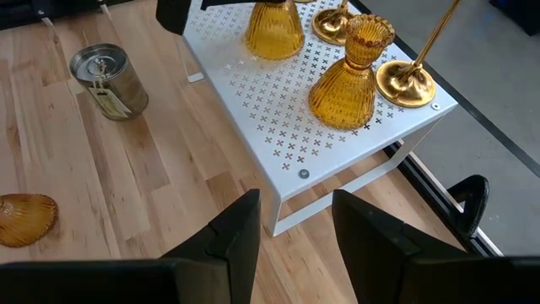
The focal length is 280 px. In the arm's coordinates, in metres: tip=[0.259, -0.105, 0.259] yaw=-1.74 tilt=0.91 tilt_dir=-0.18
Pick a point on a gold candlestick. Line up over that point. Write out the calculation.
Gold candlestick: pixel (406, 84)
Spot straight below the gripper: (279, 283)
Offset right in the picture ≈ 0.129 m
Offset up in the picture ≈ 0.176 m
Picture right, in the arm's axes = (cos(yaw), sin(yaw)) = (cos(-1.74), sin(-1.74)) = (-0.168, -0.986)
Picture up, in the arm's axes = (-sin(yaw), cos(yaw)) = (0.986, -0.168)
Move = offset right · picture right + offset up · picture up = 0.129 · (-0.168, -0.986) + 0.176 · (0.986, -0.168) = (0.152, -0.157) m
Target = tip + move = (0.259, -0.105) + (0.152, -0.157) = (0.411, -0.262) m
Distance to move = √(0.152² + (-0.157)²) = 0.219 m
Lined up already (within 0.02 m)? 0.219 ≥ 0.02, so no
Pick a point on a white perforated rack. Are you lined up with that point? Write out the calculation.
White perforated rack: pixel (302, 151)
Spot straight below the gripper: (279, 283)
Offset right in the picture ≈ 0.016 m
Offset up in the picture ≈ 0.096 m
Picture right, in the arm's axes = (cos(yaw), sin(yaw)) = (cos(-1.74), sin(-1.74)) = (-0.168, -0.986)
Picture up, in the arm's axes = (-sin(yaw), cos(yaw)) = (0.986, -0.168)
Move = offset right · picture right + offset up · picture up = 0.016 · (-0.168, -0.986) + 0.096 · (0.986, -0.168) = (0.092, -0.032) m
Target = tip + move = (0.259, -0.105) + (0.092, -0.032) = (0.351, -0.137) m
Distance to move = √(0.092² + (-0.032)²) = 0.097 m
Lined up (within 0.02 m)? 0.097 ≥ 0.02, so no
